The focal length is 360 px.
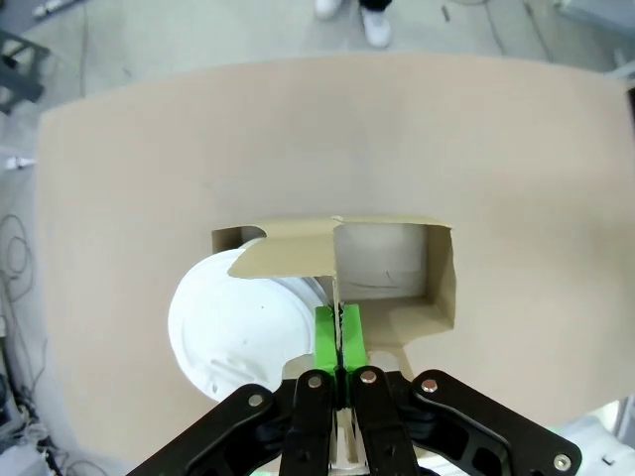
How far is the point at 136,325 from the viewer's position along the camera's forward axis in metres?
0.469

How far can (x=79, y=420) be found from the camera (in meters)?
0.475

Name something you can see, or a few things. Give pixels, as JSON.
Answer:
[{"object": "lid", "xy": [233, 328]}]

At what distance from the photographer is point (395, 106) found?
459mm

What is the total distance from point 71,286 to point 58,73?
1.618 meters

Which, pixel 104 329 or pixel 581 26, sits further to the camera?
pixel 581 26

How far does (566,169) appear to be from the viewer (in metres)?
0.453

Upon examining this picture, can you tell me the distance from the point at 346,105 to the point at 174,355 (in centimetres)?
42.2

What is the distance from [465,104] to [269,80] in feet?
0.914

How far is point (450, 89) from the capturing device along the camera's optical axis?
1.497ft

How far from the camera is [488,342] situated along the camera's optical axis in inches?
18.12

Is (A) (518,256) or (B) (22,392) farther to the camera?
(B) (22,392)

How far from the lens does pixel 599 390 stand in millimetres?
459

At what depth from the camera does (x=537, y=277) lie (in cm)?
45.7

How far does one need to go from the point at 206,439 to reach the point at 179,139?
0.457m

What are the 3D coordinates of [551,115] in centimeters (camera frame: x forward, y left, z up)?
(45.3, -36.3, 19.9)

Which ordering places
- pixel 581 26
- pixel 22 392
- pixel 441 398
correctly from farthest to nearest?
pixel 22 392 → pixel 581 26 → pixel 441 398

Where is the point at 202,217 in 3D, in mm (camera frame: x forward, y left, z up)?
(466, 153, 34)
